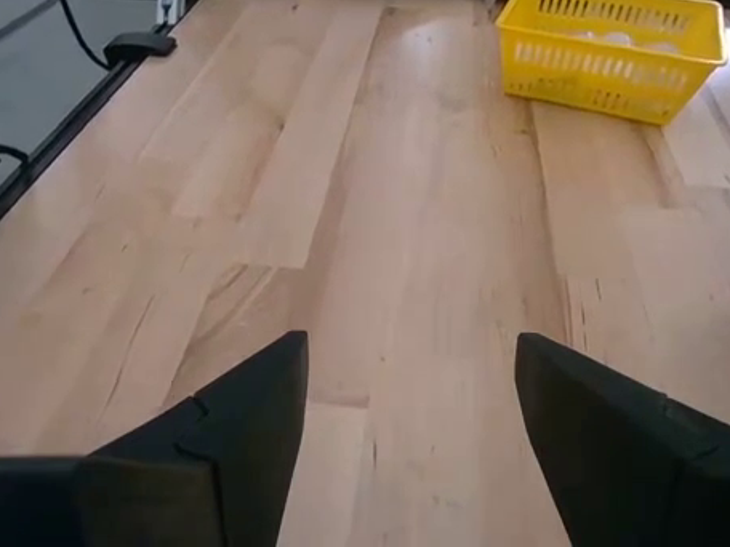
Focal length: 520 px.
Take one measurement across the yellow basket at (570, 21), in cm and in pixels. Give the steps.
Real size ≈ 14.3 cm
Edges: (499, 35), (716, 67)
Size in the image = √((716 - 499)² + (67 - 35)²) = 219 px
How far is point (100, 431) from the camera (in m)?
0.223
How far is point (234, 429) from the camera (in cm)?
6.4
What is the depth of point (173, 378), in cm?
24.1
